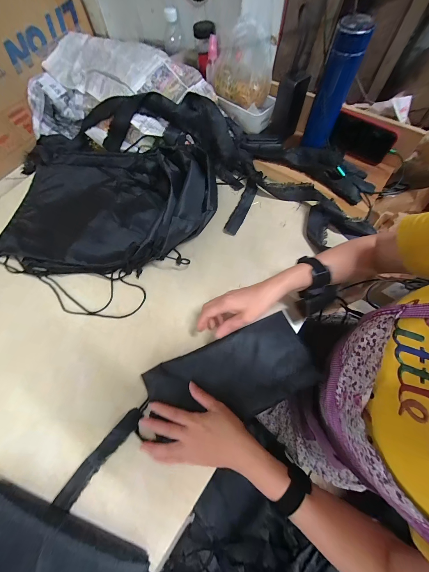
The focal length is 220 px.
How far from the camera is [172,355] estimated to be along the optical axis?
15.84 inches

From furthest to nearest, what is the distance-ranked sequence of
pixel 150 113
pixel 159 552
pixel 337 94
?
pixel 150 113 → pixel 337 94 → pixel 159 552

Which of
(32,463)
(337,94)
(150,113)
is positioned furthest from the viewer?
(150,113)

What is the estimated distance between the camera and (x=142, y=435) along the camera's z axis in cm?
34.9

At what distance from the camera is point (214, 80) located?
0.575 metres

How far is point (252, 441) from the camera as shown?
0.322m

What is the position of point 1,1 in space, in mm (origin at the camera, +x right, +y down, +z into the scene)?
(-434, -580, 453)

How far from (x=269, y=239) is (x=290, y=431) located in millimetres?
418

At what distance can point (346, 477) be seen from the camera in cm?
41.4

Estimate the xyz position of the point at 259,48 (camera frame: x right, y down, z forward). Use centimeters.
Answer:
(9.8, -51.3, 48.0)

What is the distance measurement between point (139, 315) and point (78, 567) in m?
0.337

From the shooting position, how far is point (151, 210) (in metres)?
0.511

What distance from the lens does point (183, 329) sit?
423 mm

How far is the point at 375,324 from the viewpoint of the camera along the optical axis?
0.856ft

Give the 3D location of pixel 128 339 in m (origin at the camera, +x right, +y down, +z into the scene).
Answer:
(-0.162, 0.101, 0.419)

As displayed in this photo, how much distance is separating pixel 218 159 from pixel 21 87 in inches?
20.04

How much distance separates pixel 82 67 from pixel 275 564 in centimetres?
126.5

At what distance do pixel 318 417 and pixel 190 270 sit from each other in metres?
0.382

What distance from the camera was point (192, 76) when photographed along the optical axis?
0.536 m

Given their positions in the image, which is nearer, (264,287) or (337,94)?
(264,287)

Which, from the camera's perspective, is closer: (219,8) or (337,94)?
(337,94)

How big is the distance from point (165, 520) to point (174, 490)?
0.110 ft

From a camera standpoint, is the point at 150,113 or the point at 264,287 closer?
the point at 264,287
